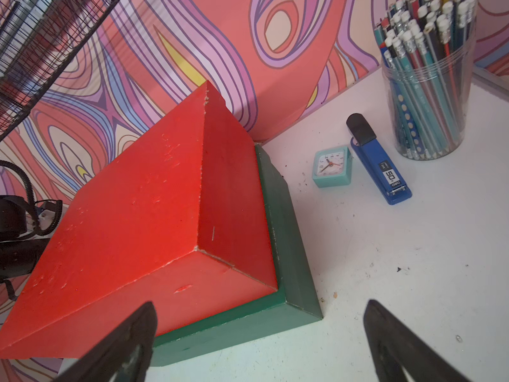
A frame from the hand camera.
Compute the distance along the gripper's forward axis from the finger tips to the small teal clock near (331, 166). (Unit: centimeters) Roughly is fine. approx. 30 centimeters
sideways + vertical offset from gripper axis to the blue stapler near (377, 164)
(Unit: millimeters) right 170 millimeters, down 22 millimeters
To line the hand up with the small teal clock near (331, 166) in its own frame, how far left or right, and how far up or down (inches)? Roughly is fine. right 5 inches, down 2 inches
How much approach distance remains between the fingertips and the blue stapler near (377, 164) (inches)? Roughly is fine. approx. 10 inches
